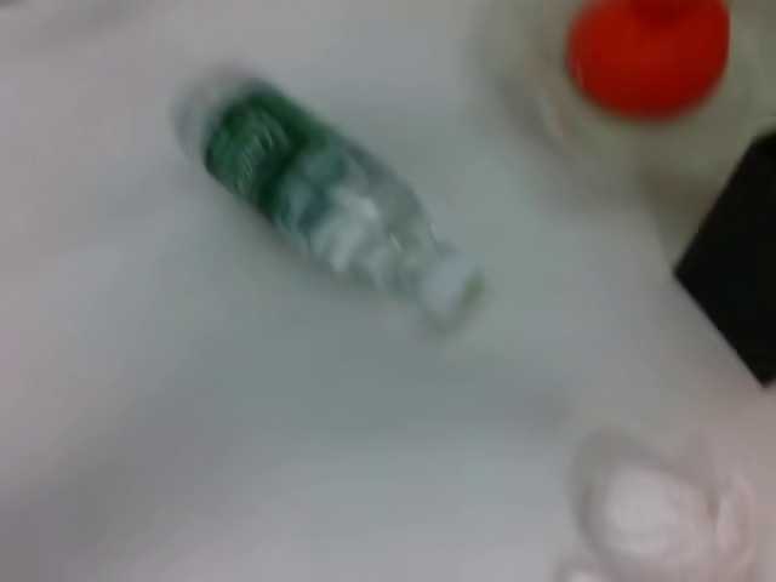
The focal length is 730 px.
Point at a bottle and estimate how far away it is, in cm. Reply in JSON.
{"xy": [341, 206], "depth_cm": 33.0}
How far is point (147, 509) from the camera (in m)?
0.325
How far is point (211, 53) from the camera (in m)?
0.443
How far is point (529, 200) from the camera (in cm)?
38.4
